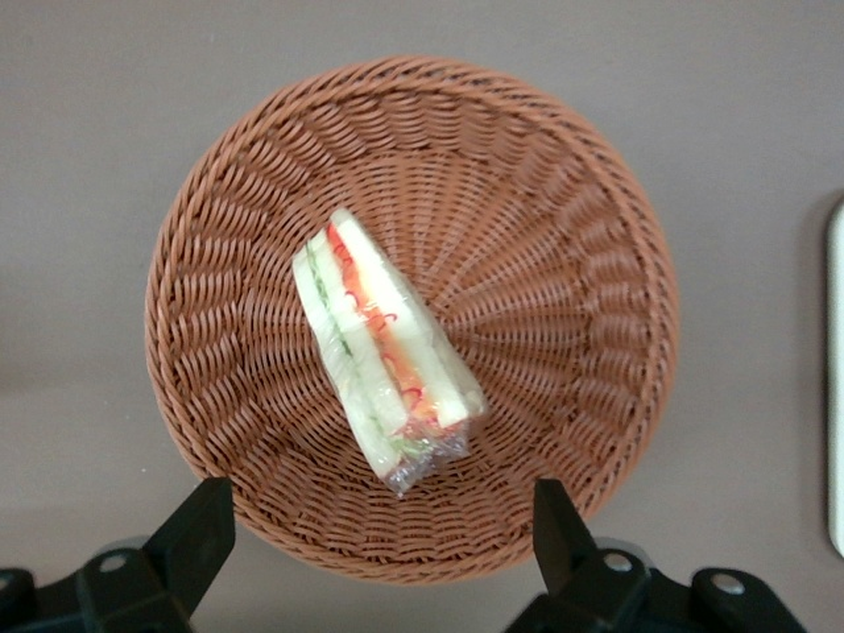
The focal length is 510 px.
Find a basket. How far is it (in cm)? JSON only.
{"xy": [579, 238], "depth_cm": 30.4}
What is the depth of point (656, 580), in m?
0.10
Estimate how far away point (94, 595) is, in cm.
9.6
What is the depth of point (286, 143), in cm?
28.0
